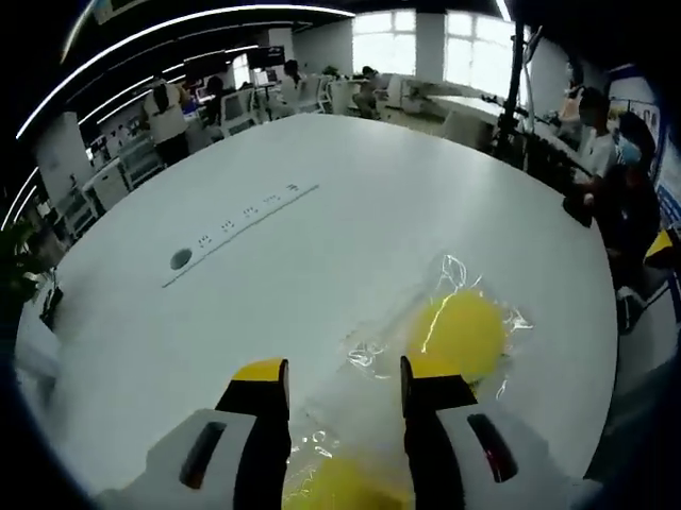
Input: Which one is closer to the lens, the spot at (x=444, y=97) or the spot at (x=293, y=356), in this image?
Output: spot at (x=293, y=356)
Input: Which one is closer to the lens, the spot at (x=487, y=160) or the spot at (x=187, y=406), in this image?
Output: spot at (x=187, y=406)
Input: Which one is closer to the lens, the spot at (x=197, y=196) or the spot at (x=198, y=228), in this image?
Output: spot at (x=198, y=228)
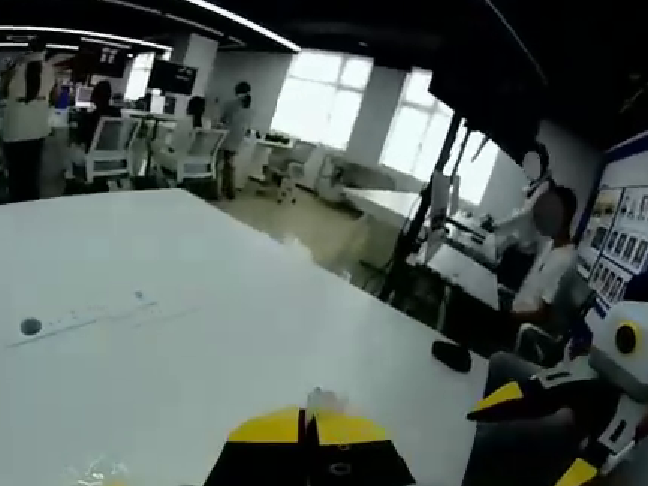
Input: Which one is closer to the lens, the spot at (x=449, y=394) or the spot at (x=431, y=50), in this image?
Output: spot at (x=449, y=394)
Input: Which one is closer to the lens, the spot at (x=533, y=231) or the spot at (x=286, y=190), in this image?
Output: spot at (x=533, y=231)
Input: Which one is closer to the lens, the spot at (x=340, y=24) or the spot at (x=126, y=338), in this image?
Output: spot at (x=126, y=338)
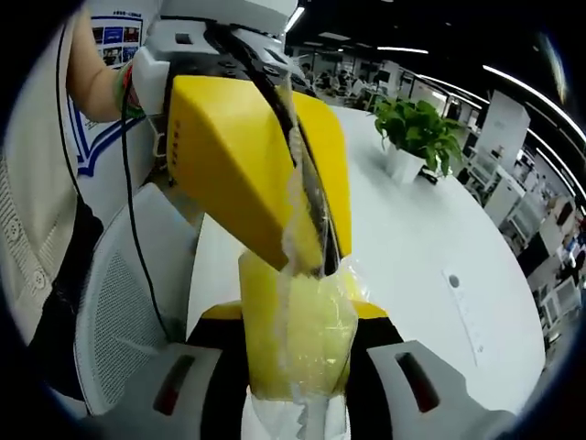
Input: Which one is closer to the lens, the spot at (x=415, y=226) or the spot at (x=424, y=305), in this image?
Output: spot at (x=424, y=305)
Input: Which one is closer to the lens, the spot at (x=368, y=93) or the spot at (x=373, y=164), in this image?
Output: spot at (x=373, y=164)
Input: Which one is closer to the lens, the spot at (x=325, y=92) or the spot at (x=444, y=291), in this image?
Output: spot at (x=444, y=291)
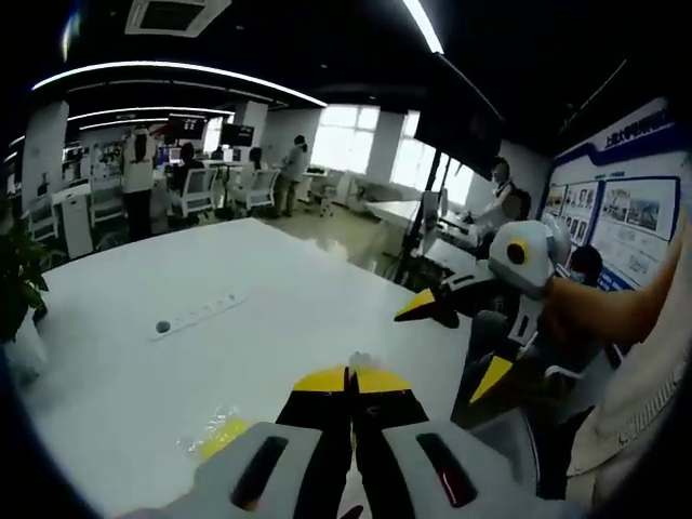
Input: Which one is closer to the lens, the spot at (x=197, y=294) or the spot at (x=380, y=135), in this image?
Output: spot at (x=197, y=294)
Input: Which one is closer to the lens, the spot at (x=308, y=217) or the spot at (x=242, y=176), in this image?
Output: spot at (x=242, y=176)
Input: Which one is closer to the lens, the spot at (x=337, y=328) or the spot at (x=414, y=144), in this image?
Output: spot at (x=337, y=328)
